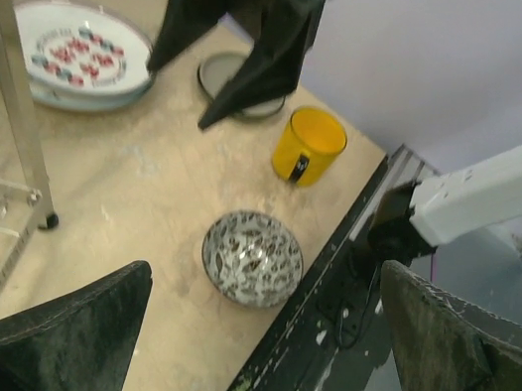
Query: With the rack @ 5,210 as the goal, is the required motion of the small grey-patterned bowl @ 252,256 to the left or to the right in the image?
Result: left
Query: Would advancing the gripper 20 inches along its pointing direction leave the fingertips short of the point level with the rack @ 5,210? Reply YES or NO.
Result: NO
